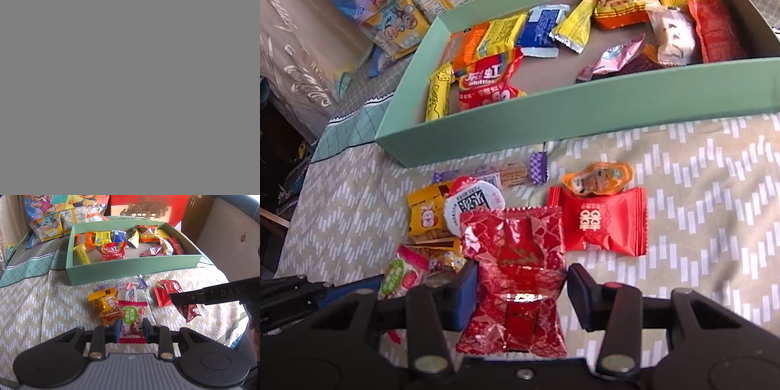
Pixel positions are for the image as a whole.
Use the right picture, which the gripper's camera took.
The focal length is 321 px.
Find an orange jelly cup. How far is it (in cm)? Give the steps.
Pixel: (597, 178)
Opposite edges: (561, 181), (632, 177)
Apparent span = sqrt((632 - 561)^2 + (181 - 177)^2) = 71 px
Physical span: about 5.3 cm
Distance from the camera = focal length * physical span / apparent span = 321 * 5.3 / 71 = 24.0 cm
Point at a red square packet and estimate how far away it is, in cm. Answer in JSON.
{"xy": [602, 223], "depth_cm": 20.6}
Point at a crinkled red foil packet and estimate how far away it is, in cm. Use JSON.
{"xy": [511, 253], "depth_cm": 13.4}
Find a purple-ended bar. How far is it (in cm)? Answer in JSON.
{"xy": [511, 172], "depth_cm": 26.6}
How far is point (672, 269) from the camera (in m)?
0.186
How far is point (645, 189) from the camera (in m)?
0.220
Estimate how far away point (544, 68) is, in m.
0.325
